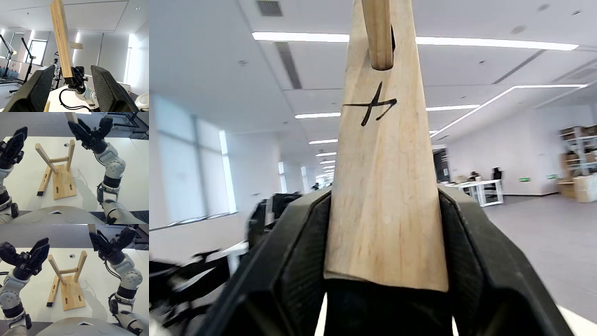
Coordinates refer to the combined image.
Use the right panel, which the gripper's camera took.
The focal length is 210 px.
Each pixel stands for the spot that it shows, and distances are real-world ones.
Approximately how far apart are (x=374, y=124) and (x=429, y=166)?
0.096ft

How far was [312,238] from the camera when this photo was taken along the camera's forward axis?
66 mm

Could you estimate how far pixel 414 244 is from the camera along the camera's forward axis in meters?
0.070

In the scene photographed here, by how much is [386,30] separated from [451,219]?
8.1cm

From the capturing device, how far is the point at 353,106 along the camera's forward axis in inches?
3.78

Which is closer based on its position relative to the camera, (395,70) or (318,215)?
(318,215)

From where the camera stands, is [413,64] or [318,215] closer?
[318,215]

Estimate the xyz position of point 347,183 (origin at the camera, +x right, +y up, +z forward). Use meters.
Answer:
(-0.013, -0.002, 0.081)

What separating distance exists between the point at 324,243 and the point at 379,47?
8.6 cm

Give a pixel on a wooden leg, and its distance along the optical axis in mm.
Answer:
(384, 175), 80 mm

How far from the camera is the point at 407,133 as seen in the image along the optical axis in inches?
3.46

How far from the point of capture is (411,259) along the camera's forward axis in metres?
0.068

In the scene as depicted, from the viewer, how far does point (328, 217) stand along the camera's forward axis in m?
0.079

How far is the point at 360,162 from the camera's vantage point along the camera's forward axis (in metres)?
0.084

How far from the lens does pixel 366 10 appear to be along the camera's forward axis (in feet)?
0.277

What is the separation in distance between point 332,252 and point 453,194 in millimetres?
47

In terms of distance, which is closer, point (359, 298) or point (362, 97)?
point (359, 298)

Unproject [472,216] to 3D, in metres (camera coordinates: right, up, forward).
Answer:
(0.027, -0.011, 0.064)
